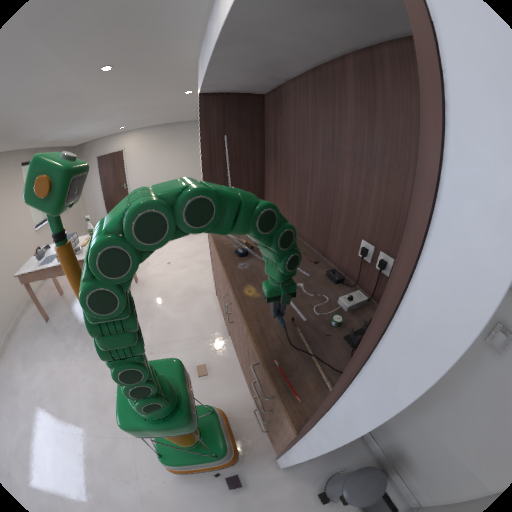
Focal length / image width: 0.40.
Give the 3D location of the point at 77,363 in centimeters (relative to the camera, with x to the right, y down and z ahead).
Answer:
(-178.5, 107.5, 130.8)

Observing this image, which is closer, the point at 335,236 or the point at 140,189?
the point at 140,189

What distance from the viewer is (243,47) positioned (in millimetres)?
620

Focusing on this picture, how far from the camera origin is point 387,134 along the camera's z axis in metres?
0.597

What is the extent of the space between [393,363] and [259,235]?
13.08 inches

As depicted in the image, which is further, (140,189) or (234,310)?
(234,310)

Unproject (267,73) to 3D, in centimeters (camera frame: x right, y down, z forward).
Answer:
(7.5, -119.2, 97.4)

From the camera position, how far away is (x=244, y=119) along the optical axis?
1.555 metres

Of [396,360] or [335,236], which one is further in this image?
[335,236]

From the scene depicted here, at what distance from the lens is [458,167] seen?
7.2 centimetres

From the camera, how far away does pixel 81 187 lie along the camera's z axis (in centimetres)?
35.9

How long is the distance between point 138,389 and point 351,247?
1.051 metres

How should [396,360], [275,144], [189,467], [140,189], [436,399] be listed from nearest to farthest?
[396,360], [140,189], [436,399], [189,467], [275,144]

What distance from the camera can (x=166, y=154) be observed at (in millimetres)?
4593

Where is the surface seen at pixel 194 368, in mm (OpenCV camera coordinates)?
(-518, 948, 1508)

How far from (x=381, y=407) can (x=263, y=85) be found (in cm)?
184.8

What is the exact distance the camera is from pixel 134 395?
395 mm

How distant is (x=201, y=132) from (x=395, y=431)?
2542 millimetres

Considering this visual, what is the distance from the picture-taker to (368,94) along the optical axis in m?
0.595

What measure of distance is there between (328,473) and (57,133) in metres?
5.325

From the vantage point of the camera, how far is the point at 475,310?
0.238 feet

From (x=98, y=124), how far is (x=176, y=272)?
322.5 cm

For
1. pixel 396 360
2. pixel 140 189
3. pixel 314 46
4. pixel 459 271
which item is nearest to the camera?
pixel 459 271
